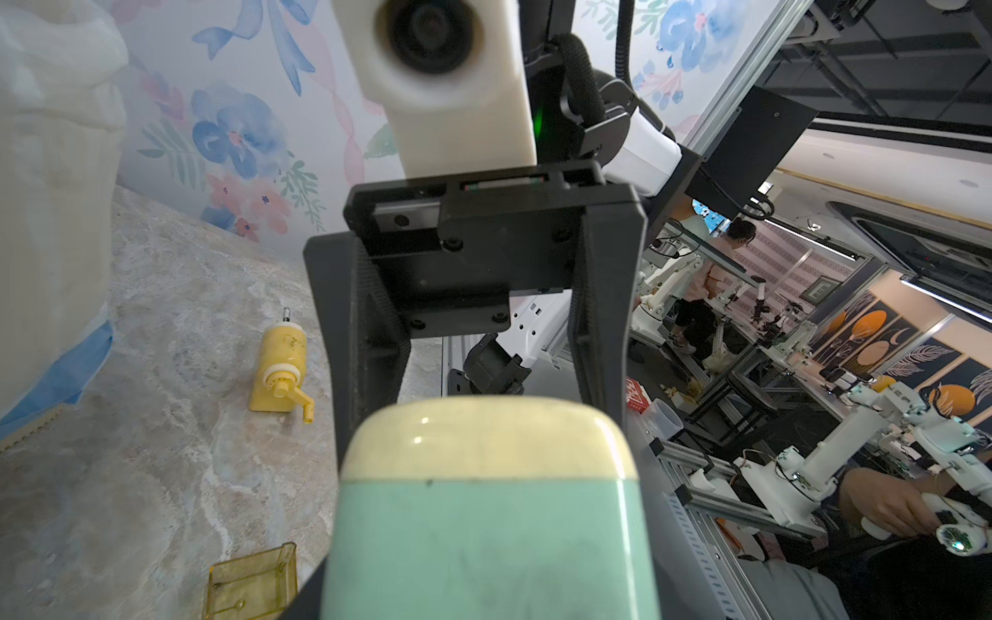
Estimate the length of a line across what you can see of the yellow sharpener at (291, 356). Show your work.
True size ≈ 9.7 cm
Opposite edges: (281, 411), (298, 325)
Size in pixels = sqrt((298 - 281)^2 + (411 - 325)^2) = 88 px
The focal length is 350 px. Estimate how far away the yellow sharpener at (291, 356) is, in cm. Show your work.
Distance from the camera = focal length * true size / size in pixels = 350 * 9.7 / 88 = 38.6 cm
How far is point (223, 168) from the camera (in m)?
0.615
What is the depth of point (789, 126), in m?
0.695
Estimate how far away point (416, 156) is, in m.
0.119
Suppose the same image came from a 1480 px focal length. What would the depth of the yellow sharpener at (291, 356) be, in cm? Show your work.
Distance from the camera = focal length * true size / size in pixels = 1480 * 9.7 / 88 = 163.1 cm
